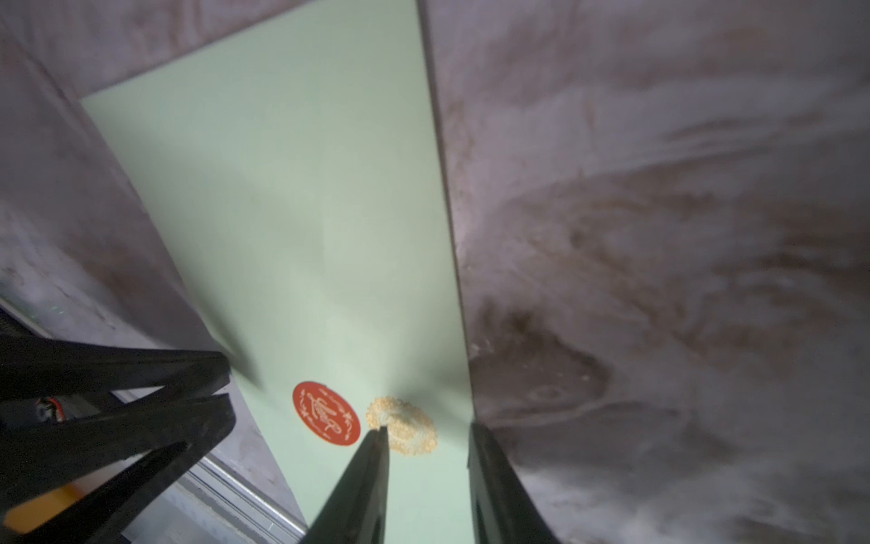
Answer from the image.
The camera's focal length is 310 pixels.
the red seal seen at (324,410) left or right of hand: left
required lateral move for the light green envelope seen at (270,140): left
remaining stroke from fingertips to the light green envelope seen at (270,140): 1.9 centimeters
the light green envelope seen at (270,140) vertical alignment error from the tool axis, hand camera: up: 8.1 centimeters
